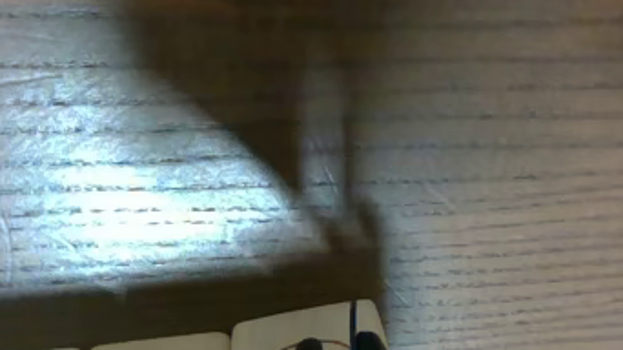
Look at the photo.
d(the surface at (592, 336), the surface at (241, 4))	0.109 meters
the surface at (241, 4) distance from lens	0.092 meters
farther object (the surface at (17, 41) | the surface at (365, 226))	the surface at (365, 226)
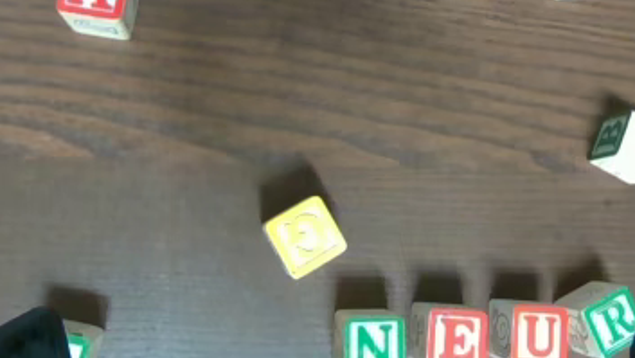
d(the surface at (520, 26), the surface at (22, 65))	0.277 meters
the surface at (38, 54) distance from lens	0.300 meters
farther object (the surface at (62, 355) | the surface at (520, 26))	the surface at (520, 26)
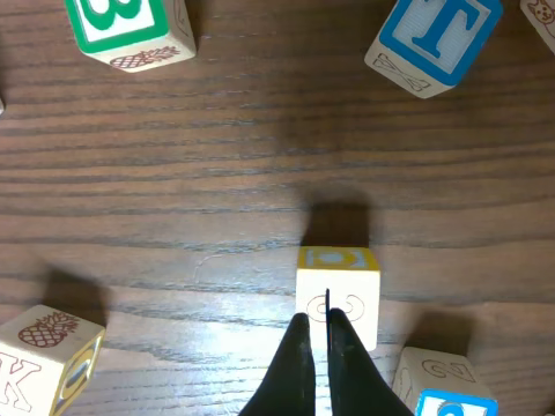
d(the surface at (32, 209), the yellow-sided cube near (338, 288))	0.131 meters
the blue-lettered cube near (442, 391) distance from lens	0.133 meters
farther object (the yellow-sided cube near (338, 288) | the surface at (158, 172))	the surface at (158, 172)
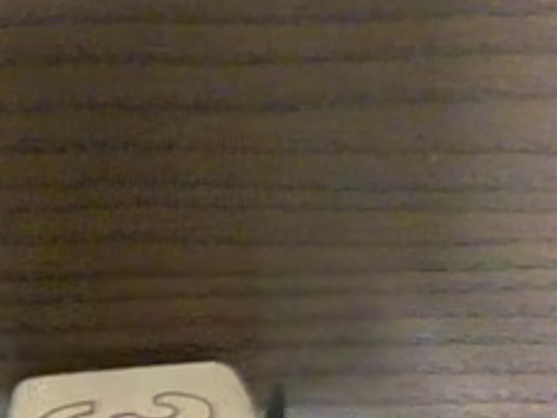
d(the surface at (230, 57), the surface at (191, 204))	0.019 meters
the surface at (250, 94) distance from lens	0.103 meters
